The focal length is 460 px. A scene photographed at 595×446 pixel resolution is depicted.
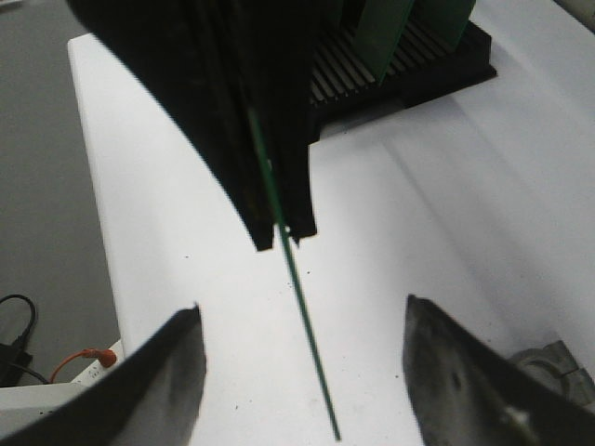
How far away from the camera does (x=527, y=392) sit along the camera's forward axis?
73 millimetres

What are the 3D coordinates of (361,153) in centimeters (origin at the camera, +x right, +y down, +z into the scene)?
(5.7, -5.0, 39.2)

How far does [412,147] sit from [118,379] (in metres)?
0.347

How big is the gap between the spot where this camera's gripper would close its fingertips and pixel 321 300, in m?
0.211

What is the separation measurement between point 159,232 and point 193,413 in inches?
11.29

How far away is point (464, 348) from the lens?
87 mm

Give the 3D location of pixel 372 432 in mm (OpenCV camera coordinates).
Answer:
(47, 133, 278)

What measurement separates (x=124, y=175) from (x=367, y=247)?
0.221 m

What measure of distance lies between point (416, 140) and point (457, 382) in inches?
13.26

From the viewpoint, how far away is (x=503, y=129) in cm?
39.0

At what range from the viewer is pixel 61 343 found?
1068 millimetres

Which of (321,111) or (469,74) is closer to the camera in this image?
(321,111)

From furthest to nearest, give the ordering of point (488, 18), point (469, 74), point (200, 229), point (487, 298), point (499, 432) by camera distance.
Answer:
point (488, 18)
point (469, 74)
point (200, 229)
point (487, 298)
point (499, 432)

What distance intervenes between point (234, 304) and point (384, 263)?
113 millimetres

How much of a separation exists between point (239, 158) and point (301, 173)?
0.016 metres

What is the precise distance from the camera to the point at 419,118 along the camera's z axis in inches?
15.99

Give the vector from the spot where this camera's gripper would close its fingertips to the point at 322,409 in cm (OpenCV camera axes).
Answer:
(1.4, 9.1, 17.1)

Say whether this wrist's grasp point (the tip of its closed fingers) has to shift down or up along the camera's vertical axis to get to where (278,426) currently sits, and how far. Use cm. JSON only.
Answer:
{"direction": "down", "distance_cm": 10.0}

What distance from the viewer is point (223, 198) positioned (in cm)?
38.1

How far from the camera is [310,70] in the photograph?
10.0 centimetres

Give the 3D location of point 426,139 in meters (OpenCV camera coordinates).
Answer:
(0.113, -0.062, 0.393)

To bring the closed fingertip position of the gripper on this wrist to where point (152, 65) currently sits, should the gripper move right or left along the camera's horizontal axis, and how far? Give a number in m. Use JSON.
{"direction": "left", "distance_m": 0.032}

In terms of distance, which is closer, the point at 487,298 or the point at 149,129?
the point at 487,298

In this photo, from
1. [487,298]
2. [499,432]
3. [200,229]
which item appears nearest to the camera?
[499,432]

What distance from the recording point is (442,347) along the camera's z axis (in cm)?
8.8

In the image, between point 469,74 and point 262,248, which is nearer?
point 262,248

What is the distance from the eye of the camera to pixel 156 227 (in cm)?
37.1
